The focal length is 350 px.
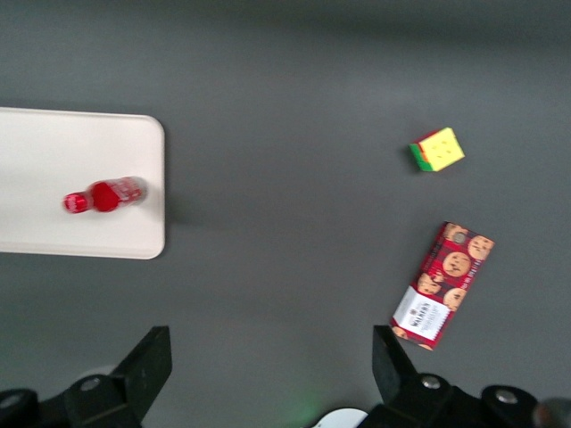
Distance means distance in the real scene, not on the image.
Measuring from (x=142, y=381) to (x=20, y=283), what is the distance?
0.734m

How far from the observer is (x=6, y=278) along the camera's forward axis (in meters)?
0.667

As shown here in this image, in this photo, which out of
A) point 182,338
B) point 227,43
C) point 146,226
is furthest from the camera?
point 182,338

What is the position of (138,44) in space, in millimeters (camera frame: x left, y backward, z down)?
(265, -599, -299)

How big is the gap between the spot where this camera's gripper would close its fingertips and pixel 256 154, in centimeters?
50.8

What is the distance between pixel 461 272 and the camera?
0.637 m

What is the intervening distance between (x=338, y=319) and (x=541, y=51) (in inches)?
24.43

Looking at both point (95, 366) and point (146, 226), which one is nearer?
point (146, 226)

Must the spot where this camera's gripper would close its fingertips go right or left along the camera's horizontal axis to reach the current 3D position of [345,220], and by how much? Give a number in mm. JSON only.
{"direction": "right", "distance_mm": 116}

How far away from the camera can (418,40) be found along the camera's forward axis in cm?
60.4

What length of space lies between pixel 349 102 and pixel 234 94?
0.681 feet

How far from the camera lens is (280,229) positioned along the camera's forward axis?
0.658 m

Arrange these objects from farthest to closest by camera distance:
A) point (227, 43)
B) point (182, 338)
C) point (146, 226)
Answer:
1. point (182, 338)
2. point (146, 226)
3. point (227, 43)

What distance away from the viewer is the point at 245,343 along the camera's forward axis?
27.43 inches

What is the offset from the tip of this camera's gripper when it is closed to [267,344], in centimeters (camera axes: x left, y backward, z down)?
(3.6, -54.3, 21.2)

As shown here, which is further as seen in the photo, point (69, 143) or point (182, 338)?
point (182, 338)

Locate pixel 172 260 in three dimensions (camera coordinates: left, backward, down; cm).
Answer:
(22.7, -66.6, 9.0)

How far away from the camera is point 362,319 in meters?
0.692

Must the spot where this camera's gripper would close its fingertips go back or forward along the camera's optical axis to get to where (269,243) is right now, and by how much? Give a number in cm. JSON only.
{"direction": "forward", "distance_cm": 50.8}

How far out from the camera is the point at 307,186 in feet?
2.116

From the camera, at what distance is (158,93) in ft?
2.012

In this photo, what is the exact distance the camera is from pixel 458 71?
2.014ft

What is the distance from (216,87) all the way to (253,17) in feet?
0.449

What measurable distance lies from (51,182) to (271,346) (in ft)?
1.734

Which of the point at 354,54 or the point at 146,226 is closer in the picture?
the point at 354,54

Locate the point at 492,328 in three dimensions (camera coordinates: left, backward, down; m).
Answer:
(-0.415, -0.699, 0.235)

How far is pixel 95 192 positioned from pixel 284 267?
1.152ft
